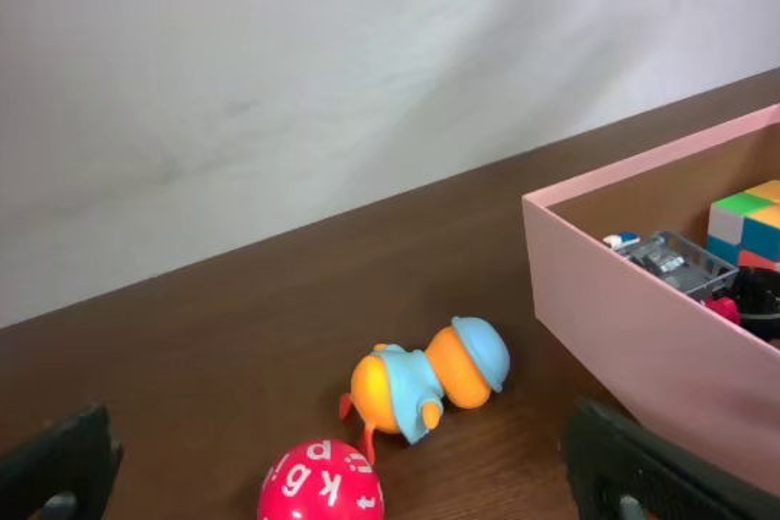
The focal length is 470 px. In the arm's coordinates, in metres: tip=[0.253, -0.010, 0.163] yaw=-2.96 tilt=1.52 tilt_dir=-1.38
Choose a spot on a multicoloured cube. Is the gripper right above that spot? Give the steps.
Multicoloured cube: at (757, 217)
Spot straight below the gripper: below the image
Gap right in the image ≈ 0.243 m
Gap up in the image ≈ 0.207 m
Image right, in the arm's axes = (cos(yaw), sin(yaw)) = (cos(-2.96), sin(-2.96)) = (-0.984, -0.181)
Image up, in the arm's axes = (-sin(yaw), cos(yaw)) = (0.181, -0.984)
Move = gap right · image right + gap up · image up = 0.243 · (-0.984, -0.181) + 0.207 · (0.181, -0.984) = (-0.202, -0.248) m
New position = tip + move = (0.253, -0.010) + (-0.202, -0.248) = (0.051, -0.258) m
Length of the move = √((-0.202)² + (-0.248)²) = 0.320 m
Lined up (within 0.02 m)? 0.320 ≥ 0.02, so no
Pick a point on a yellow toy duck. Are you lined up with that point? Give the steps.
Yellow toy duck: at (405, 380)
Spot straight below the gripper: below the image
Gap right in the image ≈ 0.000 m
Gap up in the image ≈ 0.148 m
Image right, in the arm's axes = (cos(yaw), sin(yaw)) = (cos(-2.96), sin(-2.96)) = (-0.984, -0.181)
Image up, in the arm's axes = (-sin(yaw), cos(yaw)) = (0.181, -0.984)
Move = gap right · image right + gap up · image up = 0.000 · (-0.984, -0.181) + 0.148 · (0.181, -0.984) = (0.027, -0.146) m
New position = tip + move = (0.253, -0.010) + (0.027, -0.146) = (0.280, -0.156) m
Length of the move = √(0.027² + (-0.146)²) = 0.148 m
Lined up (within 0.02 m)? 0.148 ≥ 0.02, so no
